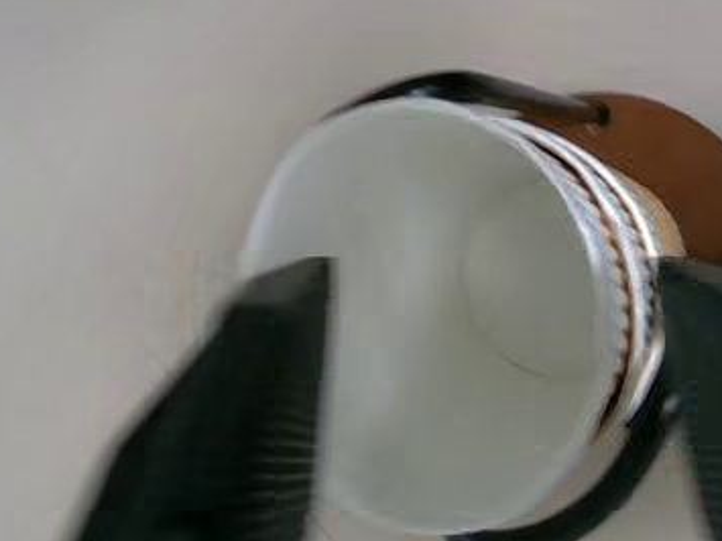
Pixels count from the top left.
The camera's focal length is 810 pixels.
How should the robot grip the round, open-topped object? Gently, without crushing its sides
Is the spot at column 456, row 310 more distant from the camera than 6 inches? Yes.
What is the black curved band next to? It runs around the outside of the round white container.
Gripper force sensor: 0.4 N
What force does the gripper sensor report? 0.4 N
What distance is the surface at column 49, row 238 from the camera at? Somewhere near 14.8 inches.
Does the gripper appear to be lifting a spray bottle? No, there is no spray bottle in view.
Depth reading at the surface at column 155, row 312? 13.6 inches or so.
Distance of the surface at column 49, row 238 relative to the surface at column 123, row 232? Estimated: 1.9 inches.
